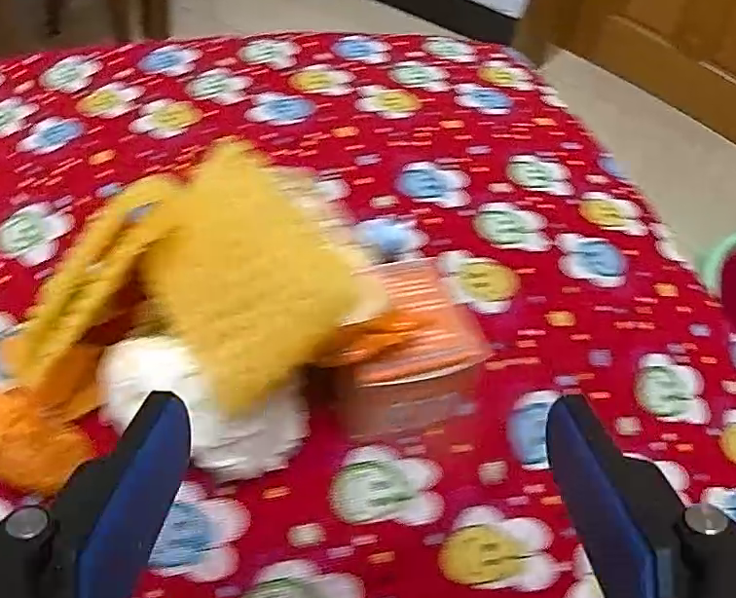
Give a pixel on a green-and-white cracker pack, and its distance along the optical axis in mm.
I can't tell, because I don't see any green-and-white cracker pack.
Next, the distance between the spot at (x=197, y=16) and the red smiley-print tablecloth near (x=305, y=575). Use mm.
The distance is about 1772 millimeters.
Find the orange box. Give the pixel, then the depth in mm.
(x=417, y=341), 204 millimeters
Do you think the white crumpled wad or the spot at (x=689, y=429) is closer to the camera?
The white crumpled wad.
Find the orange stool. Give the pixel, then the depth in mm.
I can't tell, because I don't see any orange stool.
